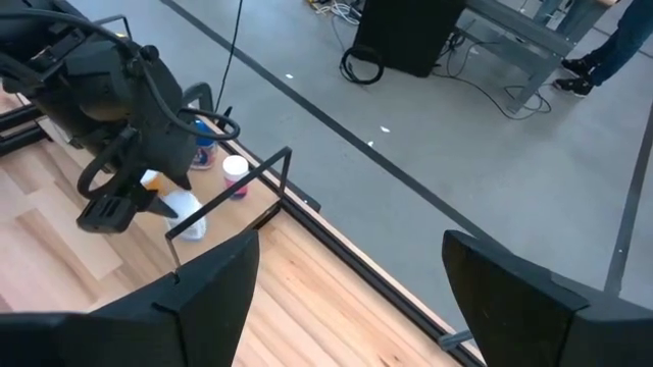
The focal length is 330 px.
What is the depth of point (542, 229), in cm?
186.8
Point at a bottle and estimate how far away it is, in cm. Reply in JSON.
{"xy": [180, 199], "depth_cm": 45.5}
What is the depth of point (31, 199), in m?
0.547
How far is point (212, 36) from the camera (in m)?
2.319
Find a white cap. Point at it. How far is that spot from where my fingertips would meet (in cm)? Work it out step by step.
Where the fingertips would meet: at (355, 241), depth ≈ 10.9 cm
White cap: at (235, 163), depth ≈ 51.8 cm
Ahead = object depth − fingertip depth = 51.8 − 10.9 = 40.9 cm
Right of the fingertips ≈ -14.8 cm
Down from the fingertips ≈ -5.1 cm
Total distance = √(ahead² + right² + down²) = √(40.9² + (-14.8)² + (-5.1)²) = 43.8 cm
